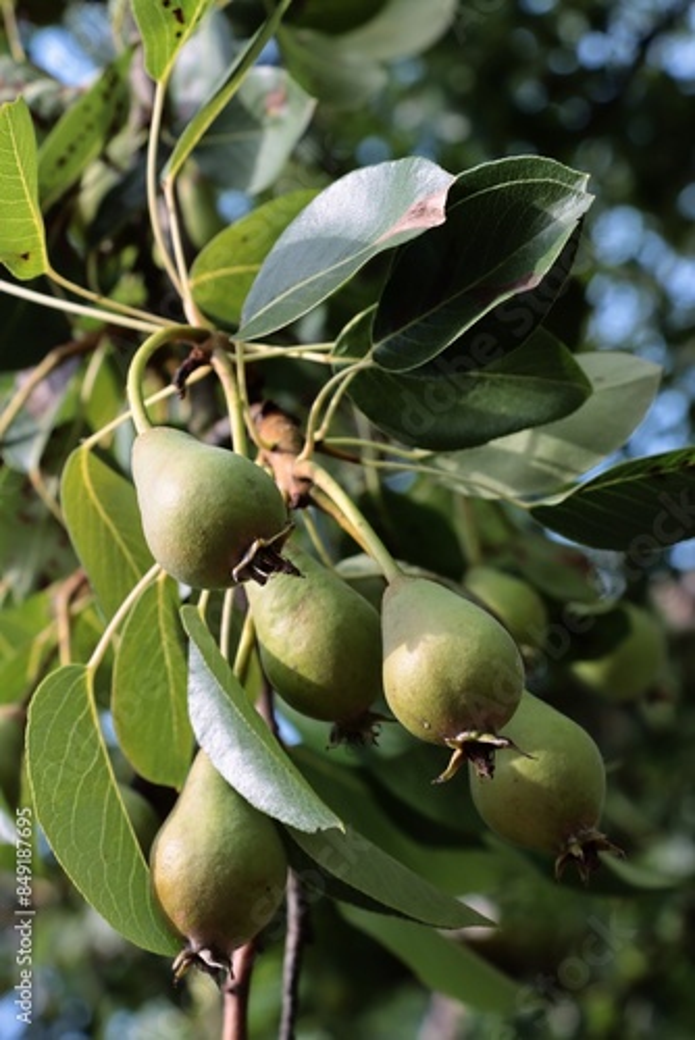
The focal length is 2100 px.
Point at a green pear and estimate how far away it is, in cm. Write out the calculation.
Location: (217, 870)
Edges: (202, 751), (219, 970)
Apparent size = √((219 - 202)² + (970 - 751)²) = 220 px
Real size ≈ 4.9 cm
Depth = focal length · real size / apparent size = 2100 · 4.9 / 220 = 46.8 cm
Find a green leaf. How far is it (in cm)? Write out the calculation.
Location: (88, 810)
Edges: (44, 681), (146, 949)
Apparent size = √((146 - 44)² + (949 - 681)²) = 287 px
Real size ≈ 7.0 cm
Depth = focal length · real size / apparent size = 2100 · 7.0 / 287 = 51.2 cm
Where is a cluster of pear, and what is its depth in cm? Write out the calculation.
Location: (346, 683)
Edges: (134, 479), (587, 870)
Apparent size = √((587 - 134)² + (870 - 479)²) = 598 px
Real size ≈ 13.4 cm
Depth = focal length · real size / apparent size = 2100 · 13.4 / 598 = 47.1 cm
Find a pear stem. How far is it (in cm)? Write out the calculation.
Location: (354, 521)
Edges: (309, 462), (398, 577)
Apparent size = √((398 - 309)² + (577 - 462)²) = 145 px
Real size ≈ 3.5 cm
Depth = focal length · real size / apparent size = 2100 · 3.5 / 145 = 50.7 cm
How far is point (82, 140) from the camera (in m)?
0.673
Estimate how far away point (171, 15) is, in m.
0.570
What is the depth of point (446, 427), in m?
0.539
